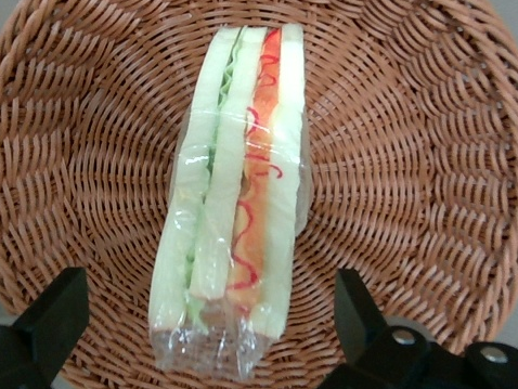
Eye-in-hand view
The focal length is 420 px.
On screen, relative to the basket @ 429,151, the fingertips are lower.
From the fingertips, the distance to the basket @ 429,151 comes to 15.4 cm.
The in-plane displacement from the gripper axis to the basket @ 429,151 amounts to 12.1 cm right and 3.2 cm up.
